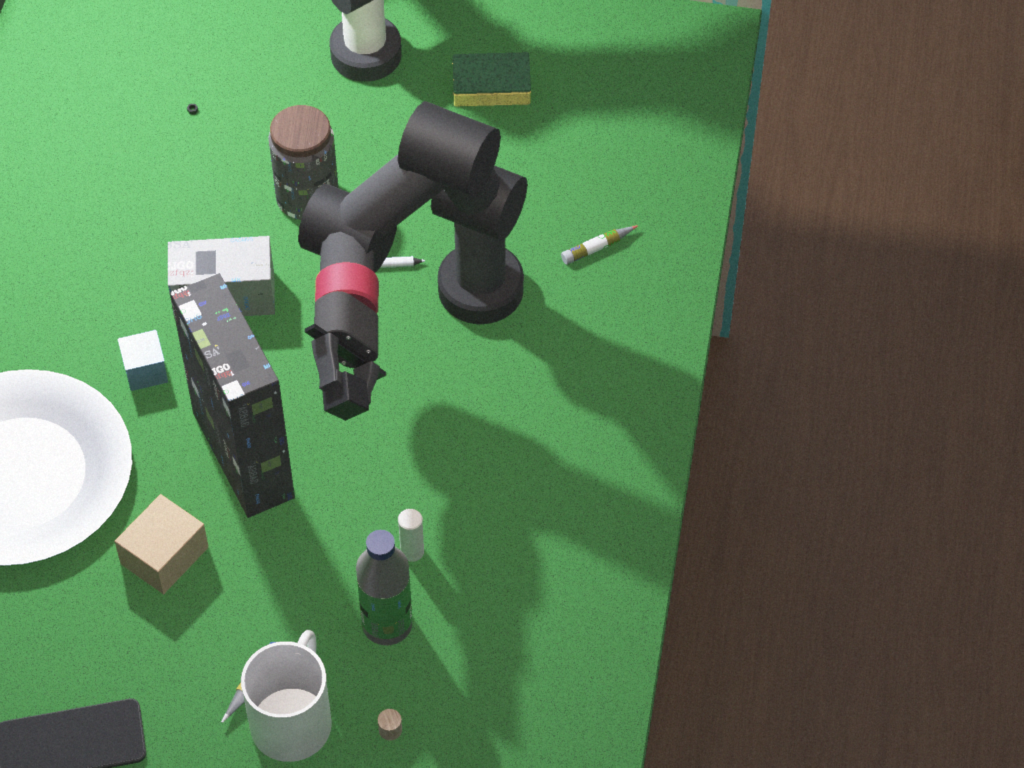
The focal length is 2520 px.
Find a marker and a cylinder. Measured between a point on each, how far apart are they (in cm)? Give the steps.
Marker: pixel (595, 244), depth ≈ 307.1 cm
Cylinder: pixel (389, 724), depth ≈ 270.0 cm
Offset in the image plane ≈ 58.4 cm
Depth offset = 307.1 − 270.0 = 37.1 cm
Distance = √(offset in the image plane² + depth offset²) = √(58.4² + 37.1²) = 69.2 cm
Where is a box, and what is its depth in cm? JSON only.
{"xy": [234, 394], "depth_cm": 267.4}
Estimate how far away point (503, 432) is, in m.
2.937
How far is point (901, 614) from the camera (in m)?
3.655
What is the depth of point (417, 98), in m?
3.220
